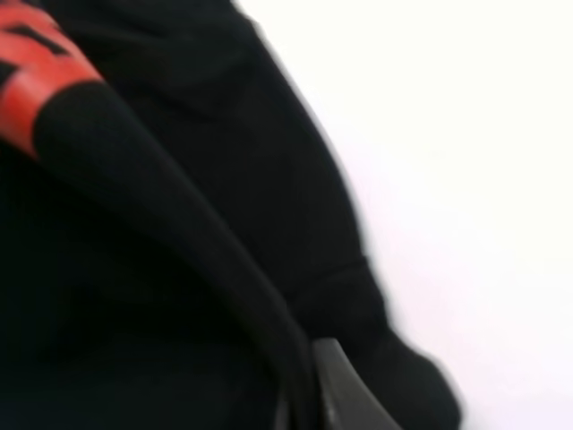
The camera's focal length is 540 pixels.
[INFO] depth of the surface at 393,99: 239 millimetres
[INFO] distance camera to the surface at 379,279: 227 millimetres
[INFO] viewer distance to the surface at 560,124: 251 millimetres
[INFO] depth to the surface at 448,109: 243 millimetres
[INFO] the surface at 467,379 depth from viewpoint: 229 millimetres
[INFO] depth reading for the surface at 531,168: 247 millimetres
